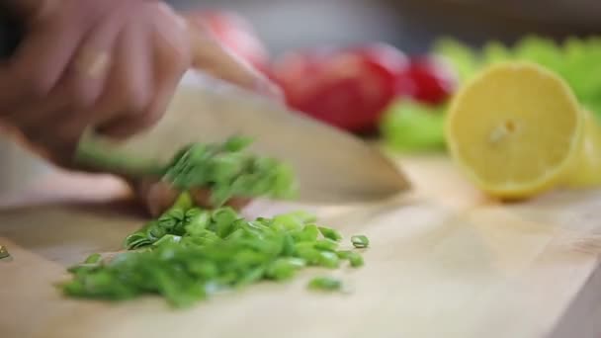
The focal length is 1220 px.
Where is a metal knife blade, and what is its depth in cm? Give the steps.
Pixel: (272, 135)
Edge pixels: (85, 135), (408, 183)
Size in pixels = √((408 - 85)² + (183 - 135)²) = 327 px
True size ≈ 16.0 cm
Depth = focal length · true size / size in pixels = 1220 · 16.0 / 327 = 59.7 cm
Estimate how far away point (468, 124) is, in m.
0.623
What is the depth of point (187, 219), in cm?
52.4
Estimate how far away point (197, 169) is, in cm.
54.9
